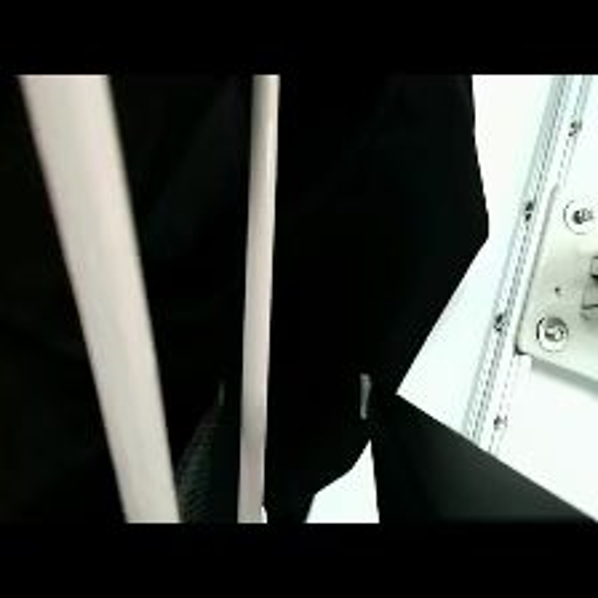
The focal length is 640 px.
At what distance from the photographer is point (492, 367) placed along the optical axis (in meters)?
0.351

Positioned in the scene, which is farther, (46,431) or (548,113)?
(548,113)

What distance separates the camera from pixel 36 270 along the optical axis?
0.275 m

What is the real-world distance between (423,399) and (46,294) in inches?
7.76

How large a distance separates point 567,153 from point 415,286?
14.5cm

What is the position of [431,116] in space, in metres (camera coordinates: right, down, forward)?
(0.076, -0.097, 0.322)

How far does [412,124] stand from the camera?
0.318 metres

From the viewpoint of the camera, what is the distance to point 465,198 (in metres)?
0.321

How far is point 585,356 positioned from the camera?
1.152 feet

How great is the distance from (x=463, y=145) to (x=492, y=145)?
0.181 feet

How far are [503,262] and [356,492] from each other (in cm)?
15.3

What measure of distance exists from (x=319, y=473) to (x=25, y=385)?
135 millimetres

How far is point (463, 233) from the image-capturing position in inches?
12.56

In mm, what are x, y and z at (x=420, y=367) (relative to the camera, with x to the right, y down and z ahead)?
(76, 31, 344)

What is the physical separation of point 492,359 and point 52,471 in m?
0.232

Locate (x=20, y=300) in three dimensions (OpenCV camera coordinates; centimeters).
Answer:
(-11.0, -0.4, 27.3)

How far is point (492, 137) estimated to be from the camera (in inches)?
14.52

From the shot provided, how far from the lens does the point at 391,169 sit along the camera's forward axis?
31.1 centimetres

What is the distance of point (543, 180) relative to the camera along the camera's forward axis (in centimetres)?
37.2
